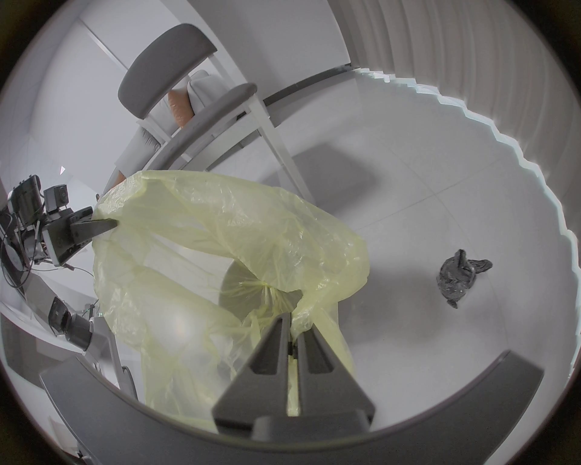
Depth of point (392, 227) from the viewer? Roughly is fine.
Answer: 43 cm
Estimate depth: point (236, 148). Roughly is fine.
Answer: 120 cm
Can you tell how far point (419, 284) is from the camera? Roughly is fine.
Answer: 33 cm
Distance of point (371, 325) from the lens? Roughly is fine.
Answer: 34 cm
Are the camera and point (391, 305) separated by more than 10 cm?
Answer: yep
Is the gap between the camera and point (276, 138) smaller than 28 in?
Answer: yep
